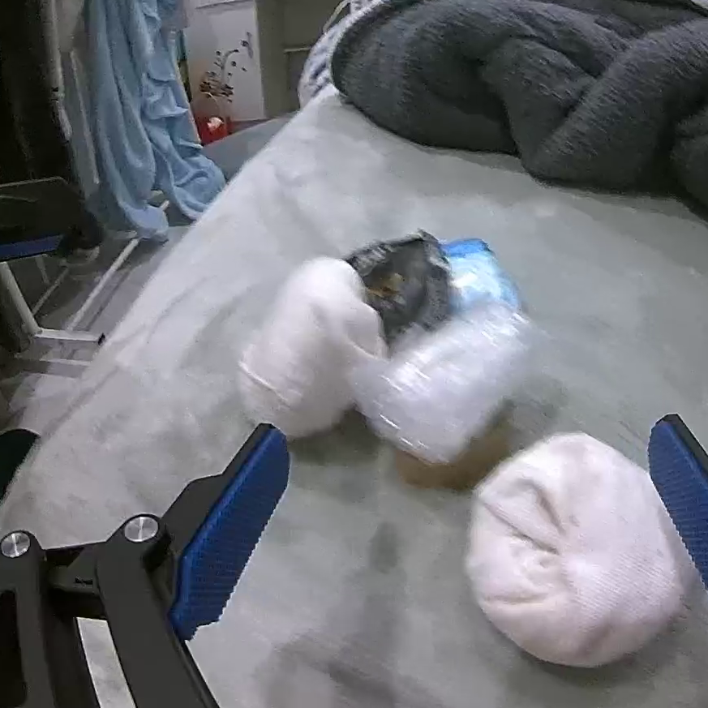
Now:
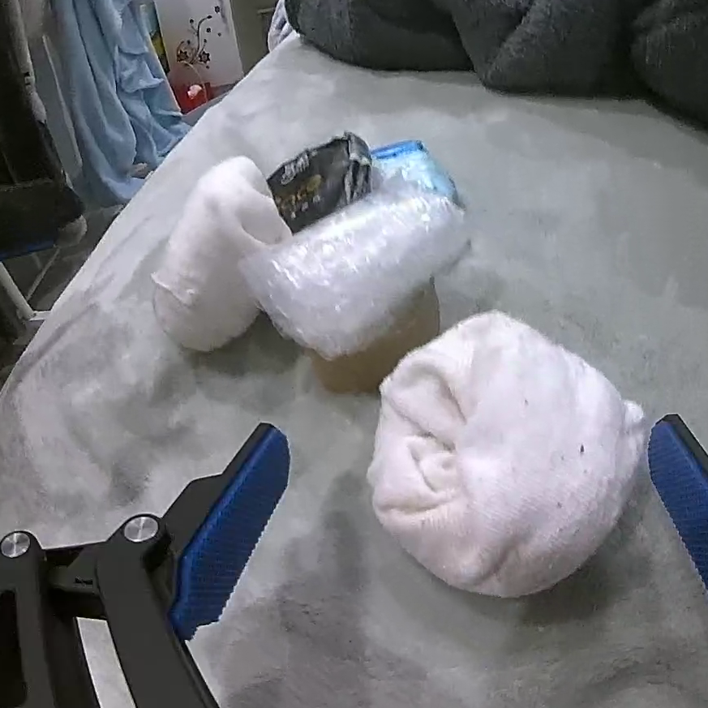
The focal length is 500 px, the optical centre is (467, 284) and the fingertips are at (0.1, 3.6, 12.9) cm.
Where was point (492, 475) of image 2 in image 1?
[596, 577]
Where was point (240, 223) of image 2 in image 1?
[348, 334]
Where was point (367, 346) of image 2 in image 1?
[464, 456]
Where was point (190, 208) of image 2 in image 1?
[291, 309]
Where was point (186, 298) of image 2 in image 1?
[290, 398]
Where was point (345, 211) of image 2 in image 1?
[444, 328]
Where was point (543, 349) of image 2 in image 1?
[632, 473]
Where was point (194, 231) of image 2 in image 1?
[301, 337]
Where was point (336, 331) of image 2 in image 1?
[443, 445]
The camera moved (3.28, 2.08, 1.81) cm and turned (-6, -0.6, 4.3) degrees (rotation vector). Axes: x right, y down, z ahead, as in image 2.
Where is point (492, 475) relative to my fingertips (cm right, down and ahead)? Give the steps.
In image 1: (596, 577)
Lens distortion: too large to triangulate
Depth: about 9.4 cm
Right of the camera: about 0.5 cm
Down from the camera: about 3.8 cm
From the fingertips = (right, down, depth) - fingertips = (0.5, 3.8, 9.4) - (0.1, 3.6, 12.9) = (0.4, 0.2, -3.5) cm
Between the fingers? maybe
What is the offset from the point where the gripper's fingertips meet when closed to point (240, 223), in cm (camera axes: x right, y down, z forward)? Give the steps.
In image 1: (348, 334)
Lens distortion: too large to triangulate
Depth: about 14.0 cm
Right of the camera: about -6.9 cm
Down from the camera: about -1.8 cm
From the fingertips = (right, down, depth) - fingertips = (-6.9, -1.8, 14.0) - (0.1, 3.6, 12.9) = (-7.0, -5.4, 1.1) cm
Between the fingers? no
